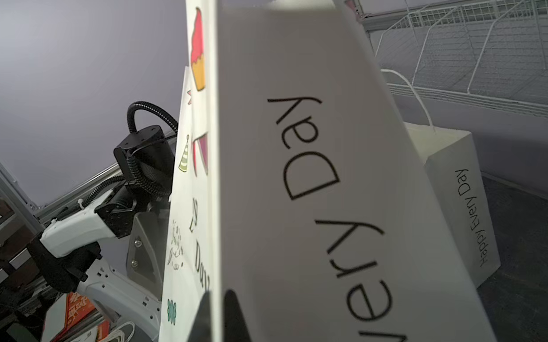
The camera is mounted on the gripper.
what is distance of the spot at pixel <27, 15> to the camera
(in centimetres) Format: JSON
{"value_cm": 55.6}

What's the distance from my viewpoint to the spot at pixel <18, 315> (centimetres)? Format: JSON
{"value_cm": 107.4}

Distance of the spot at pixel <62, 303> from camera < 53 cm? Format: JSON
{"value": false}

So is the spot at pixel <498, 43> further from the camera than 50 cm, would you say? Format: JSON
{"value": true}

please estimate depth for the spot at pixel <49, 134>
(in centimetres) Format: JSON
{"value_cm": 65.6}

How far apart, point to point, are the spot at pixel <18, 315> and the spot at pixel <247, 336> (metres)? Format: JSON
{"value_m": 1.512}

